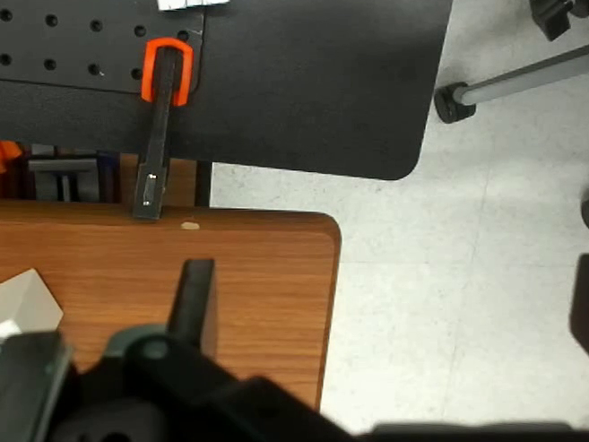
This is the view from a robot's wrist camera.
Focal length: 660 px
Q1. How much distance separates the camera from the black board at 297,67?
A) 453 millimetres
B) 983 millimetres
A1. A

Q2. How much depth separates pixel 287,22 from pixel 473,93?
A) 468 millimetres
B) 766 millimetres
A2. B

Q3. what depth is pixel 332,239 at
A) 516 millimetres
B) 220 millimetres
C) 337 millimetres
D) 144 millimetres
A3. A

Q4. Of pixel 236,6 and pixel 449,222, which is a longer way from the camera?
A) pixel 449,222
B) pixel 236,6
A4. A

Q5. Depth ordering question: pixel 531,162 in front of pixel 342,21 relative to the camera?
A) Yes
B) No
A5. B

